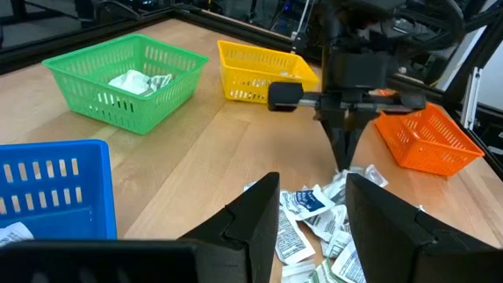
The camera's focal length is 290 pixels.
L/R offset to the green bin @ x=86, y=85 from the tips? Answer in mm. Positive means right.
-209
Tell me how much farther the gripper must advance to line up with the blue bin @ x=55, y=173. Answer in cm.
8.4
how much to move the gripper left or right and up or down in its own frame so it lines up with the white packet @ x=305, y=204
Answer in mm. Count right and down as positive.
11, 101
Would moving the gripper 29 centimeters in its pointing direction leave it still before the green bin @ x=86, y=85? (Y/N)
N
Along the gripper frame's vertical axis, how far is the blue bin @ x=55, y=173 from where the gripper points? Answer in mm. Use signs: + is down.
38
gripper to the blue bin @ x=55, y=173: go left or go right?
left
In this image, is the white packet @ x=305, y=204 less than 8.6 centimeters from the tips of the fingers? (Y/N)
N
